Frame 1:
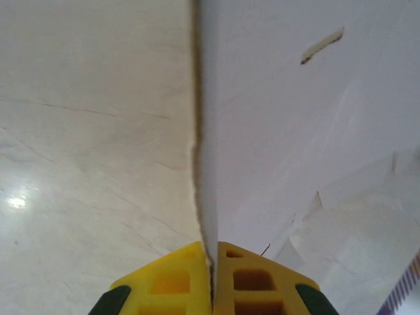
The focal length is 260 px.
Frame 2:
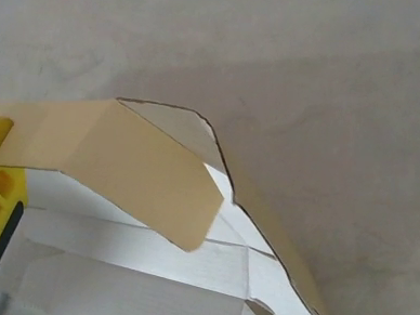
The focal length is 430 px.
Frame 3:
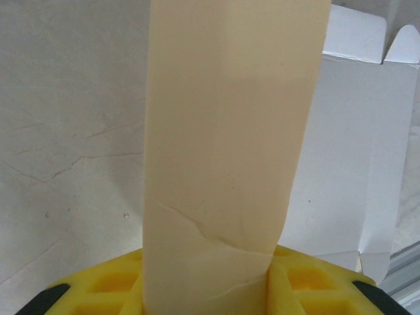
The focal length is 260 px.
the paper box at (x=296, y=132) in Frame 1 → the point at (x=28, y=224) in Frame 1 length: 29 cm
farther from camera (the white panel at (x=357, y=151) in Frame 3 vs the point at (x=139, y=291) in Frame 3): the white panel at (x=357, y=151) in Frame 3
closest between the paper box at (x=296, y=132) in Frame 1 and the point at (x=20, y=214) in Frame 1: the point at (x=20, y=214) in Frame 1
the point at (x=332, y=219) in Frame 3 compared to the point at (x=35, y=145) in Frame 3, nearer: the point at (x=35, y=145) in Frame 3
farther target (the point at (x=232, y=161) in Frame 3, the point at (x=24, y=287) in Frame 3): the point at (x=24, y=287) in Frame 3
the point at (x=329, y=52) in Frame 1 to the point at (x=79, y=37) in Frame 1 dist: 24 cm
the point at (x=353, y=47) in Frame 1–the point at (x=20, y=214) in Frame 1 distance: 37 cm
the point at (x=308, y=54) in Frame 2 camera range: 32 cm
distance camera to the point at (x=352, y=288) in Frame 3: 6 cm
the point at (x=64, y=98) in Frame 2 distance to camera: 47 cm
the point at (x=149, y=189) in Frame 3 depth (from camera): 6 cm
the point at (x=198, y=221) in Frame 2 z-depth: 17 cm
